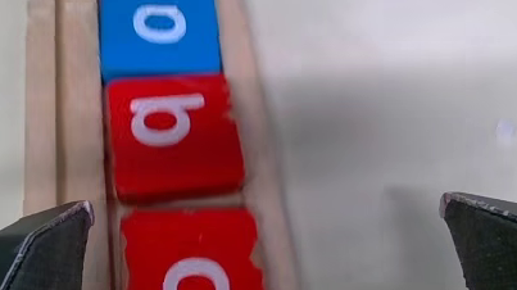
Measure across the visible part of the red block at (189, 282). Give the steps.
Physical span ≈ 2.8 cm
Endpoints: (127, 284), (262, 280)
Apparent span = √((262 - 127)² + (284 - 280)²) = 135 px
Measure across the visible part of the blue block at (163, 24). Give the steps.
Physical span ≈ 3.1 cm
Endpoints: (100, 30), (215, 20)
Apparent span = √((215 - 100)² + (30 - 20)²) = 115 px
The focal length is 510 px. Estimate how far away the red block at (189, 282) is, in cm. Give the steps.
Depth = focal length · physical span / apparent span = 510 · 2.8 / 135 = 10.6 cm
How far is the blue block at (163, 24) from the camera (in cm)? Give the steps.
Depth = focal length · physical span / apparent span = 510 · 3.1 / 115 = 13.7 cm
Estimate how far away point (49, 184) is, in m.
0.11
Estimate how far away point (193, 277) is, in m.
0.11
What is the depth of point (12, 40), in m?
0.13
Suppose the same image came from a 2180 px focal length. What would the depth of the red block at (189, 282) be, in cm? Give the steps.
Depth = focal length · physical span / apparent span = 2180 · 2.8 / 135 = 45.2 cm
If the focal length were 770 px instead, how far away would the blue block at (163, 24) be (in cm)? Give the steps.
Depth = focal length · physical span / apparent span = 770 · 3.1 / 115 = 20.8 cm
